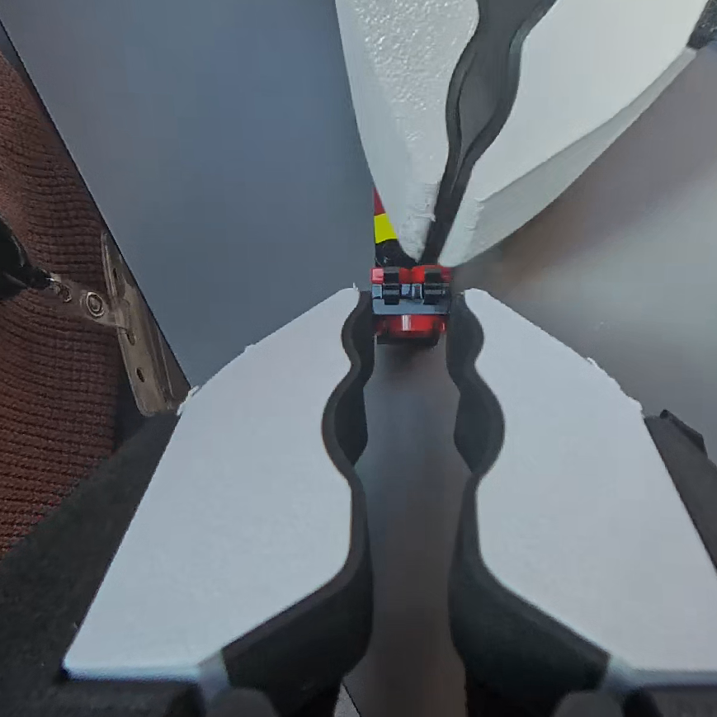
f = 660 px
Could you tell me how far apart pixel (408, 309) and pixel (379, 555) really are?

Roughly 2.6 inches

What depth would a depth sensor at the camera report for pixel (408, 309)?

Roughly 5.2 inches

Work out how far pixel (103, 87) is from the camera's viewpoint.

Roughly 7.4 inches

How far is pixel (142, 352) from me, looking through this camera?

Roughly 8.9 inches

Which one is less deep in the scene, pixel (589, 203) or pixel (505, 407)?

Pixel (505, 407)

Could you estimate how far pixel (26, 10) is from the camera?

Roughly 7.6 inches

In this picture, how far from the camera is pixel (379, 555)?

Roughly 6.4 inches

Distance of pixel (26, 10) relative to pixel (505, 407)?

Roughly 7.1 inches

